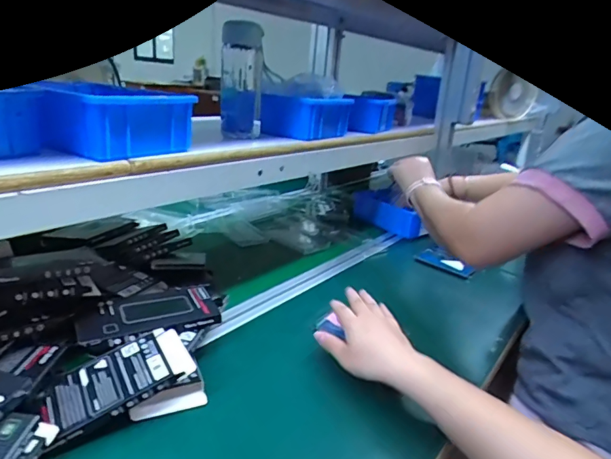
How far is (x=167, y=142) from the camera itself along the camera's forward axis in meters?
0.502

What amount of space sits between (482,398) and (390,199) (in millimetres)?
621

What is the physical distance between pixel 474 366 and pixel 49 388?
1.910 ft

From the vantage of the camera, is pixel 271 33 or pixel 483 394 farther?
pixel 271 33

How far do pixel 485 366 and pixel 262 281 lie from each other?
44.9 centimetres

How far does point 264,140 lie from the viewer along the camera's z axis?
68.4 centimetres

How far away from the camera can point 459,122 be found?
1100 mm

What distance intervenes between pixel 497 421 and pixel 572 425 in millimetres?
299

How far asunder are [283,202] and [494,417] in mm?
784

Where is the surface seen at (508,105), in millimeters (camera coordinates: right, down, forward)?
(833, -508, 1830)

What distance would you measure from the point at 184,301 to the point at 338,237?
43.4cm

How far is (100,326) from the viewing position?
0.489 m

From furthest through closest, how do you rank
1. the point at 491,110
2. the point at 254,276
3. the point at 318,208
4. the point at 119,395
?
the point at 491,110 > the point at 318,208 > the point at 254,276 > the point at 119,395

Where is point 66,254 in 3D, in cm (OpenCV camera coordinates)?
(-30.8, 3.3, 57.6)

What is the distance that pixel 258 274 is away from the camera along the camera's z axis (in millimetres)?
915

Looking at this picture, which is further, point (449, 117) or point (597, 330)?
point (449, 117)

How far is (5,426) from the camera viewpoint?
35.4 centimetres

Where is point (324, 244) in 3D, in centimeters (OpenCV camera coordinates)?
(3.9, 3.0, 92.7)

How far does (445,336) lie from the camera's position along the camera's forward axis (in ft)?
2.584

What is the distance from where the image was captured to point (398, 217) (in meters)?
0.991

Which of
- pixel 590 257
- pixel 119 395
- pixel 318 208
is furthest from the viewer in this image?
pixel 318 208

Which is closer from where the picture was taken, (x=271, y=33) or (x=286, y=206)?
(x=286, y=206)

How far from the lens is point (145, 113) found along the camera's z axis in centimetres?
46.7
